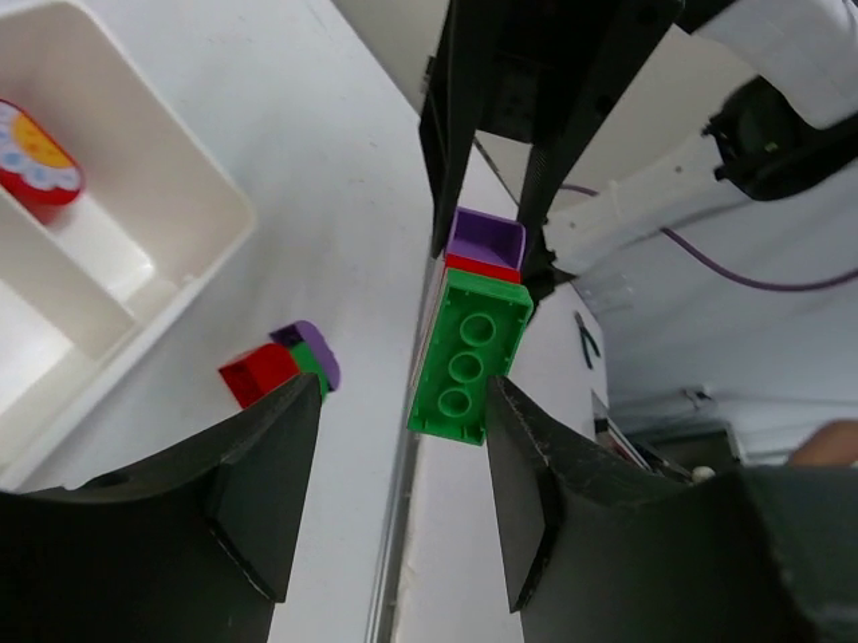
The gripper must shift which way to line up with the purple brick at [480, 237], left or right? Right.
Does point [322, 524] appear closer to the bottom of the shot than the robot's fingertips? Yes.
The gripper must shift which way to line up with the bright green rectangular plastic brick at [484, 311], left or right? Right.
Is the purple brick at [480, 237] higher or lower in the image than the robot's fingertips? Higher.
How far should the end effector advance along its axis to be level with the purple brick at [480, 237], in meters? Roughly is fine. About 0.10m.
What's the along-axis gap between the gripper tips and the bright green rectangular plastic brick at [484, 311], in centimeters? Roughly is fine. About 4cm.
